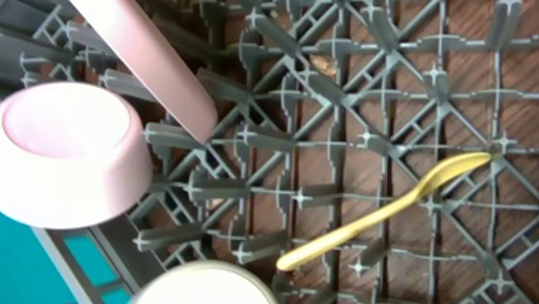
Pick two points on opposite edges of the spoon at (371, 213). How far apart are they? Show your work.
Real size ≈ 15.6 cm
Edge pixels: (278, 266), (481, 152)
Apparent size = √((481 - 278)² + (266 - 152)²) = 233 px
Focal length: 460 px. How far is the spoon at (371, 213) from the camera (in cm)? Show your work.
Depth = focal length × real size / apparent size = 460 × 15.6 / 233 = 30.8 cm
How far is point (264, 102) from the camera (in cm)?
38.1
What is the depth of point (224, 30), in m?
0.396
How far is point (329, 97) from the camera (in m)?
0.333
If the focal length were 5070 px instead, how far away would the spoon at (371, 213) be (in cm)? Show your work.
Depth = focal length × real size / apparent size = 5070 × 15.6 / 233 = 339.5 cm
